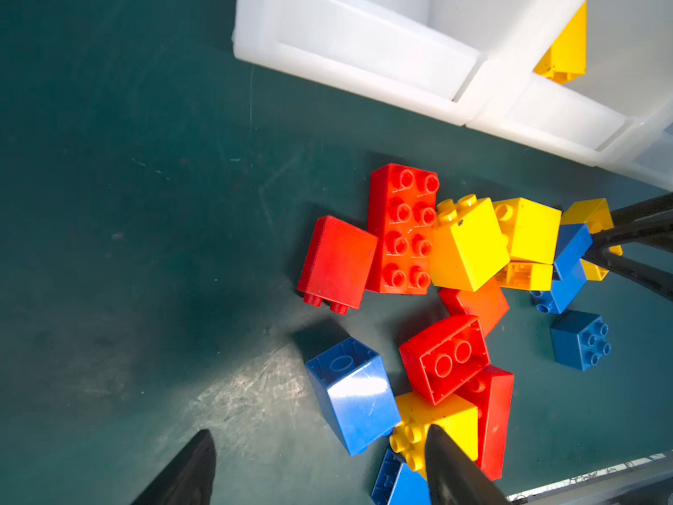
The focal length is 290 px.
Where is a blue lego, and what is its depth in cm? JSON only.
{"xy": [347, 372], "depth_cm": 13.7}
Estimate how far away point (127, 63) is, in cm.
12.0
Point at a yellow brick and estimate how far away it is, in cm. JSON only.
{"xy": [529, 221], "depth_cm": 17.1}
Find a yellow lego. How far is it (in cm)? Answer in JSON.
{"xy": [469, 255], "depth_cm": 15.7}
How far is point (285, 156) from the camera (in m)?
0.147
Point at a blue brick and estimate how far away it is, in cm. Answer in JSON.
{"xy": [401, 486], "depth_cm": 17.3}
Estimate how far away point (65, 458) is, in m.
0.124
